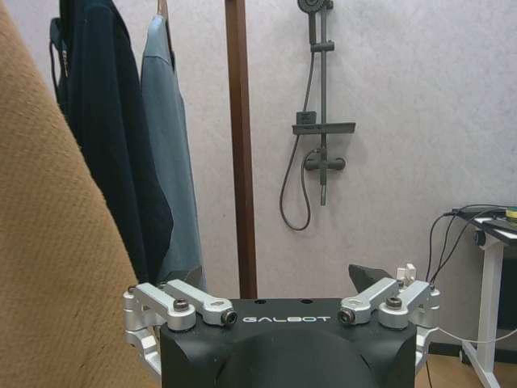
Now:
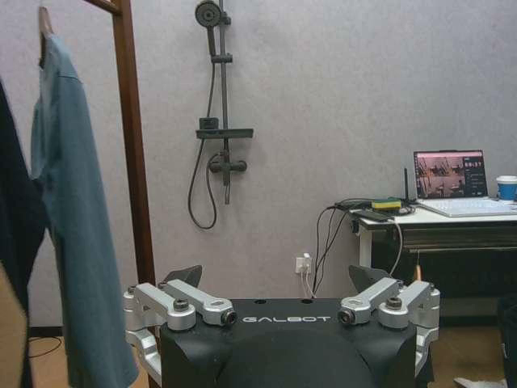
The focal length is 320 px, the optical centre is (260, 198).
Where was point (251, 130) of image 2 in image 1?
[352, 124]
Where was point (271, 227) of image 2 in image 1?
[370, 232]
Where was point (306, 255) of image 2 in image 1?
[410, 266]
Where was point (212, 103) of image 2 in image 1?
[310, 96]
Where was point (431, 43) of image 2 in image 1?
out of view
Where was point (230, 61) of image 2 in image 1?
[332, 48]
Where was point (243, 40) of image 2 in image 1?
[346, 25]
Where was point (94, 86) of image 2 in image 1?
[191, 84]
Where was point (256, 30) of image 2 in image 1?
[362, 12]
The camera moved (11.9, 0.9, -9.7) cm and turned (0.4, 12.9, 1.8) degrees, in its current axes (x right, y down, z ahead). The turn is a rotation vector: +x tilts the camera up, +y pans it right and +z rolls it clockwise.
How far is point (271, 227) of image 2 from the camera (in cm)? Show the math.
Same point in image 1: (370, 232)
Lens distortion: small
Corrected for the turn = (370, 232) rotated by (-0.4, -12.9, -1.8) degrees = (295, 230)
Shift in x = 295 - 271 = 24 px
Pixels from centre = 295 - 260 = 35 px
Depth = (focal length * move right - pixels from centre * move ahead) / shift = (320 * 11.9 - 35 * (-9.7)) / 24 = (3808 - (-339.5)) / 24 = 4147.5 / 24 = 172.8 cm
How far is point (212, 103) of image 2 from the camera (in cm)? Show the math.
Same point in image 1: (310, 96)
Lens distortion: small
Corrected for the turn = (310, 96) rotated by (-0.4, -12.9, -1.8) degrees = (234, 99)
Shift in x = 234 - 212 = 22 px
Pixels from centre = 234 - 260 = -26 px
Depth = (focal length * move right - pixels from centre * move ahead) / shift = (320 * 11.9 - (-26) * (-9.7)) / 22 = (3808 - 252.2) / 22 = 3555.8 / 22 = 161.6 cm
